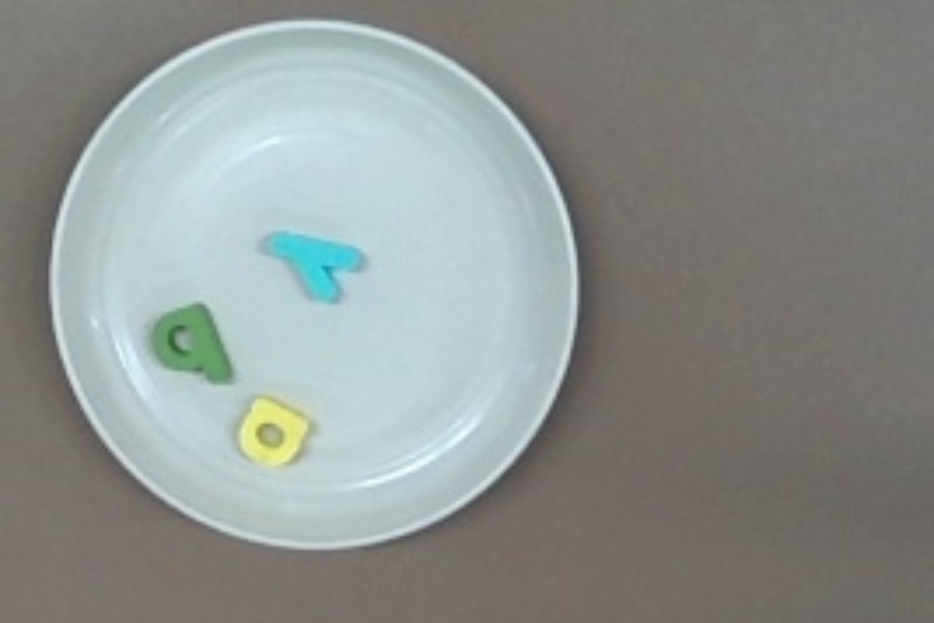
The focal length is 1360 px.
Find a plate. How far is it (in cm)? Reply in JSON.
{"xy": [299, 145], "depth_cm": 51.3}
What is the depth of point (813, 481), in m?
0.536
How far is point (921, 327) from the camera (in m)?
0.518
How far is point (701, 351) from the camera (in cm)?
52.7
